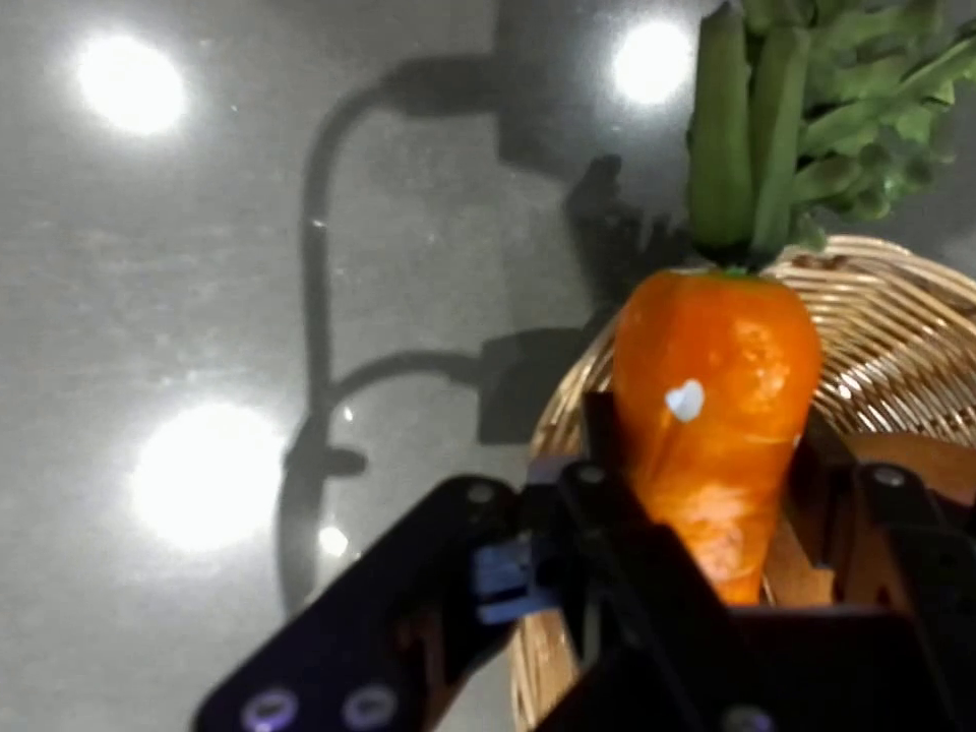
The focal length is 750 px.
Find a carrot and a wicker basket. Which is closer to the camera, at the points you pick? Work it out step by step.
Carrot: pixel (715, 339), depth ≈ 13.4 cm
Wicker basket: pixel (941, 369), depth ≈ 19.9 cm
Depths: 13.4 < 19.9
Answer: carrot
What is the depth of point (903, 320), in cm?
19.6
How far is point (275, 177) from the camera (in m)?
0.200
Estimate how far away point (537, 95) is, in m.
0.211
